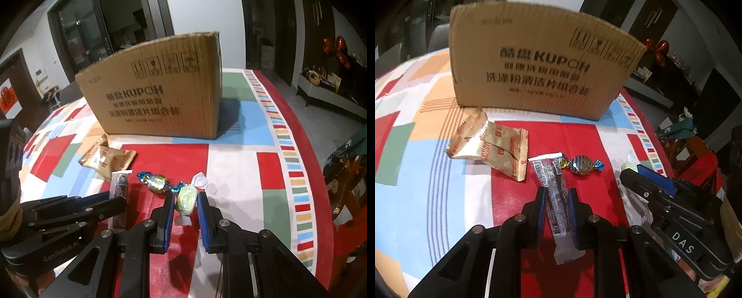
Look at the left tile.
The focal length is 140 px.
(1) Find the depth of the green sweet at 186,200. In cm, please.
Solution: Approximately 12.0 cm
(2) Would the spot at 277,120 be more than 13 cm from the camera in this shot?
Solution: Yes
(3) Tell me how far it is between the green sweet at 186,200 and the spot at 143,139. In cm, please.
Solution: Approximately 16.4 cm
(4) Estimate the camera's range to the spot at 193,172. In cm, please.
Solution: Approximately 18.8 cm
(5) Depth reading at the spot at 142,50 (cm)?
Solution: Approximately 12.0 cm
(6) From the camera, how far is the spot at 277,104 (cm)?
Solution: Approximately 25.7 cm
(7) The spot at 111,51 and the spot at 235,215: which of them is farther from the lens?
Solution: The spot at 111,51
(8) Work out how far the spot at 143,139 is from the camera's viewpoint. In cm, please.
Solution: Approximately 24.6 cm
